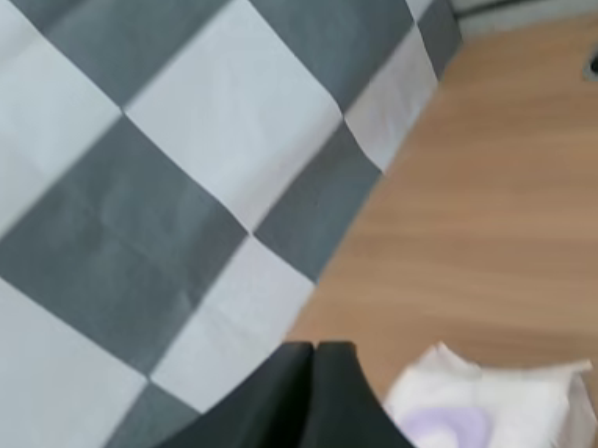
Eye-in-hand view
> Can you tell if the spot at [470, 25] is closer to the camera than the spot at [10, 400]? Yes or no?
No
> What's the distance to the spot at [91, 339] from the camera position, in cm? Round it. Reply in plain English.
The spot at [91, 339] has a depth from the camera of 49 cm.
> Which of the spot at [82, 54] and the spot at [259, 223] is the camera farther from? Reply in plain English.
Of the two, the spot at [82, 54] and the spot at [259, 223], the farther is the spot at [259, 223].
> What distance separates the spot at [558, 213] from the spot at [470, 25], in cm? Round it. Reply in plain English.
The actual distance between the spot at [558, 213] and the spot at [470, 25] is close to 36 cm.
